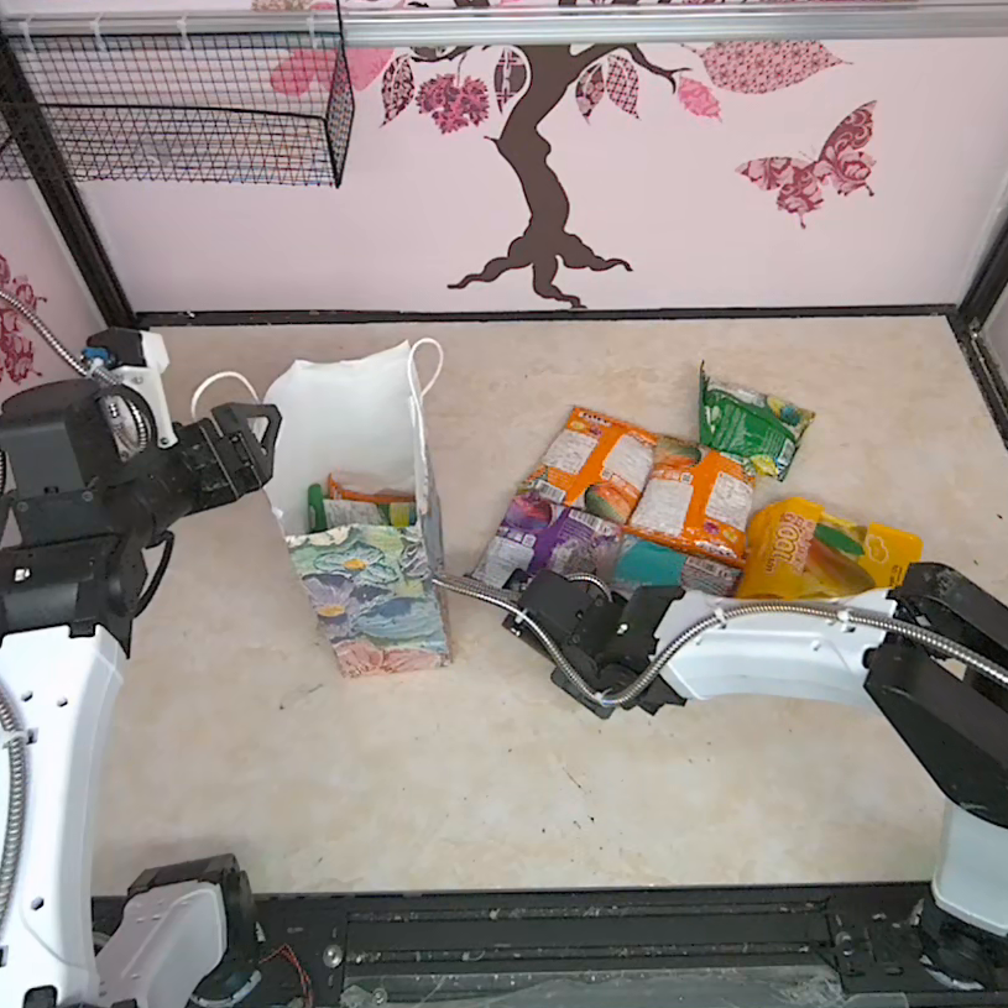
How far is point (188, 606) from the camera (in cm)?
96.0
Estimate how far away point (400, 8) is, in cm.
94.5
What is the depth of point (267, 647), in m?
0.929
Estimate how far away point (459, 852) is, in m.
0.809
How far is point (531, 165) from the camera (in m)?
1.108
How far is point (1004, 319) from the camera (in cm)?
125.7
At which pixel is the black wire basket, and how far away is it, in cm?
(276, 115), 83.0 cm
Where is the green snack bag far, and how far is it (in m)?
(764, 432), 1.057 m
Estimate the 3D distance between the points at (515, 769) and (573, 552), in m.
0.227
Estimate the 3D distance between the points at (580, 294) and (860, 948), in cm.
81.4
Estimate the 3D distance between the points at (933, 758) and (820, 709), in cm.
42.0
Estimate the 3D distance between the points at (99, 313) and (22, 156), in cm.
24.7
